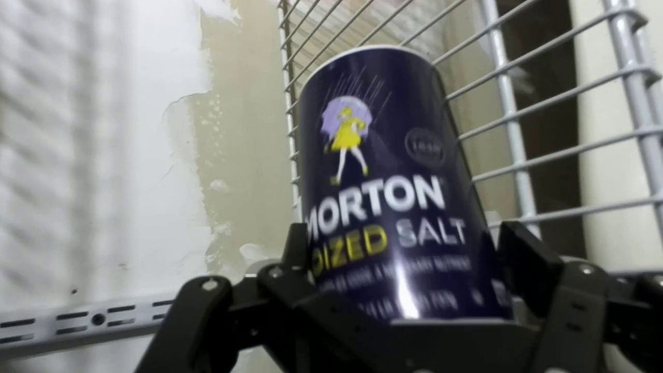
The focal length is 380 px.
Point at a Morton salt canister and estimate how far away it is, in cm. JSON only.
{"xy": [401, 249], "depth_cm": 13.1}
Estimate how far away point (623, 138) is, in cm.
14.9
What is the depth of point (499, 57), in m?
0.192
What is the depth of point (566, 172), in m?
0.344
